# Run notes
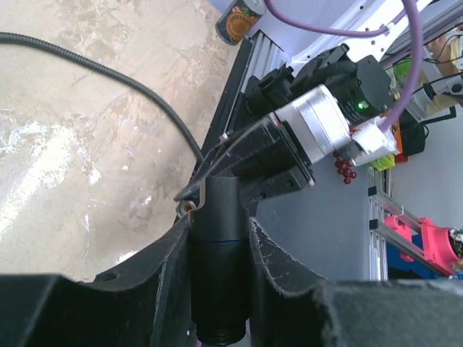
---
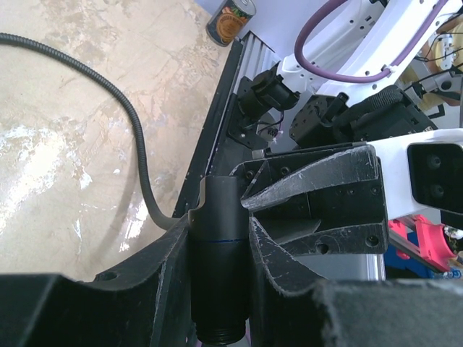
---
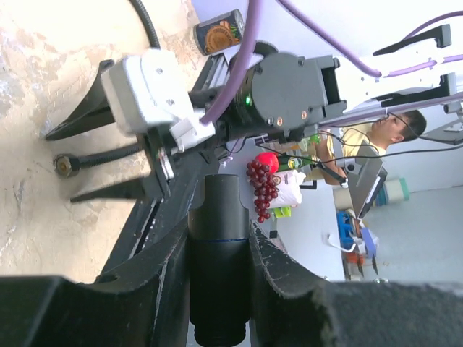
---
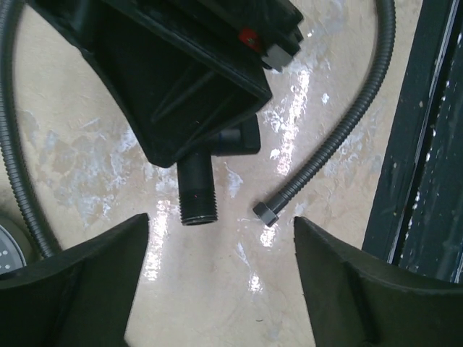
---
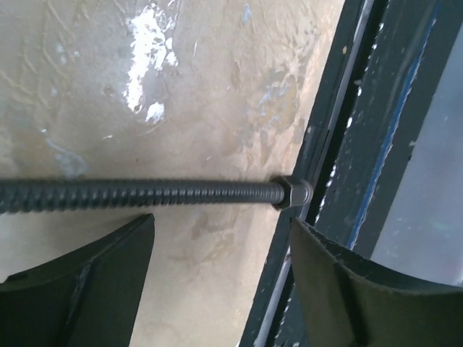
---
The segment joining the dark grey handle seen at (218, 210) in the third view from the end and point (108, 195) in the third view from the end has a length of 18 centimeters.
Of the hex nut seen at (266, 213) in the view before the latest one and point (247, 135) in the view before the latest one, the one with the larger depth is the hex nut seen at (266, 213) in the view before the latest one.
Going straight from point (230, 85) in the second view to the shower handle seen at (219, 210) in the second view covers 62 centimeters.
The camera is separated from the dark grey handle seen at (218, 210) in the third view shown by 11 centimeters.
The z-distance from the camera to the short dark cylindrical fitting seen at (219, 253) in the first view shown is 10 centimeters.
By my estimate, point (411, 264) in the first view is 95 centimeters from the camera.
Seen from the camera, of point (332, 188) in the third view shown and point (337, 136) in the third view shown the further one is point (332, 188) in the third view shown.
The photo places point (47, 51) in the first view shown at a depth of 43 centimeters.
